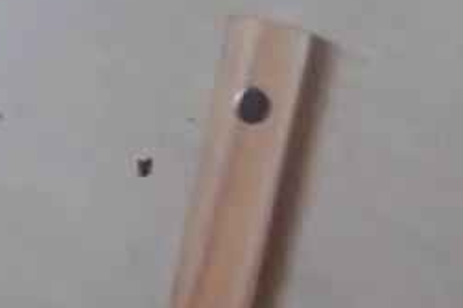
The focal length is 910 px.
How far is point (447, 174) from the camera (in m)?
0.183
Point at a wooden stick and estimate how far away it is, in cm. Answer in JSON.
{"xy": [266, 54], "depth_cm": 18.4}
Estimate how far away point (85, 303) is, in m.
0.193
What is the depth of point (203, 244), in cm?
18.8
